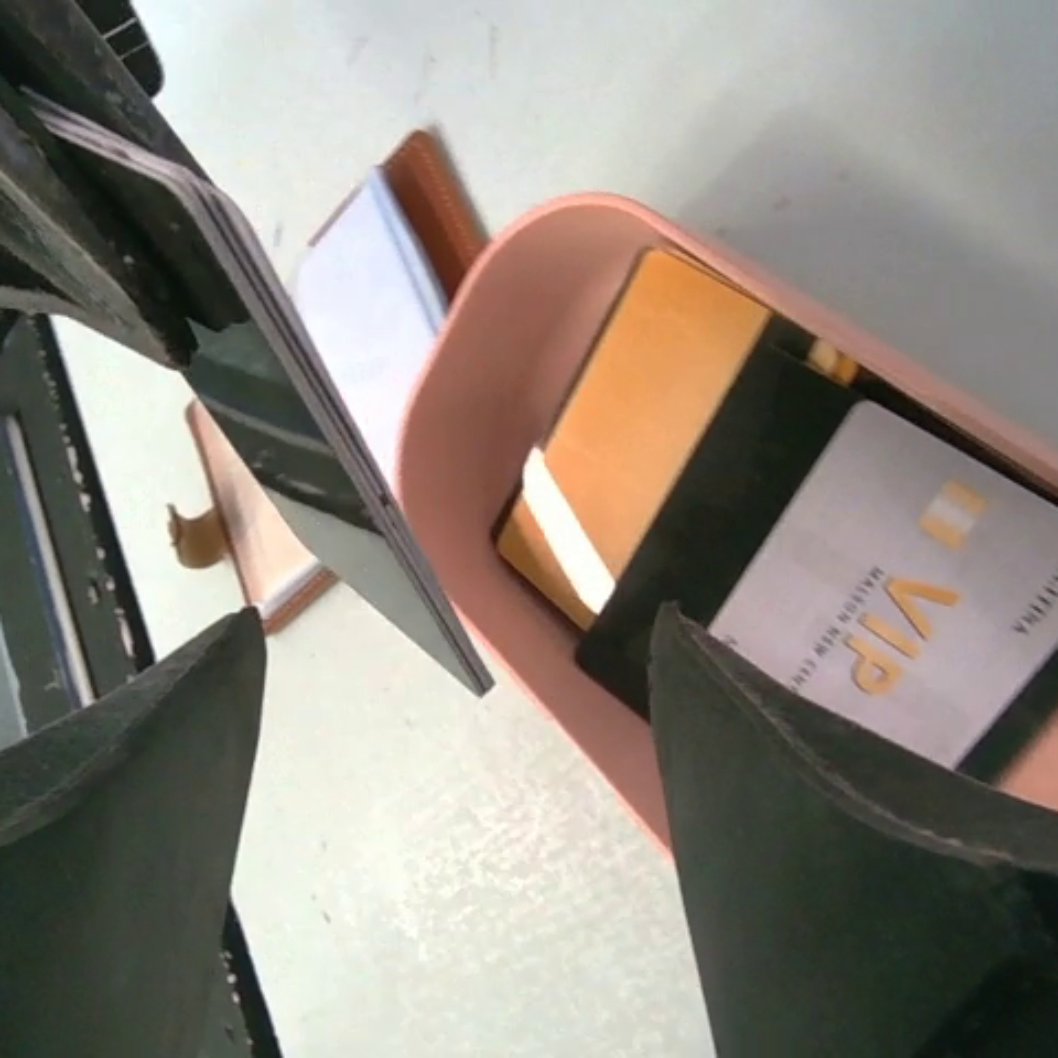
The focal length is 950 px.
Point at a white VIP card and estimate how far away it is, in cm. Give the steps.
Position in the image: (926, 578)
Opposite edges: (789, 507), (1037, 670)
Apparent size = sqrt((1037 - 789)^2 + (670 - 507)^2) = 297 px
Real size ≈ 5.4 cm
Distance = focal length * real size / apparent size = 950 * 5.4 / 297 = 17.3 cm
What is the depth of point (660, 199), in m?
0.241
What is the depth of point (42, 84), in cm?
10.4
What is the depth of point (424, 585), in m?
0.123
